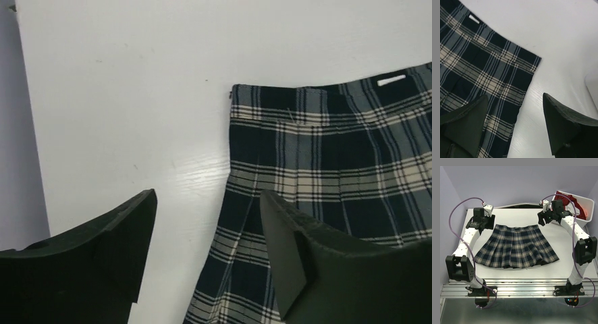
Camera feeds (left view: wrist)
[INFO] closer: point (277, 285) or point (37, 123): Point (277, 285)
[INFO] distance from point (204, 214) to point (101, 149): 18 cm
[INFO] depth reading for the plaid skirt seen at (324, 169): 32 cm
[INFO] point (288, 81) depth (from camera): 34 cm
[INFO] 3D dist the plaid skirt seen at (324, 169) to point (277, 285): 24 cm
[INFO] point (204, 214) distance from viewpoint: 35 cm
[INFO] shallower of point (101, 149) and point (359, 148): Point (359, 148)
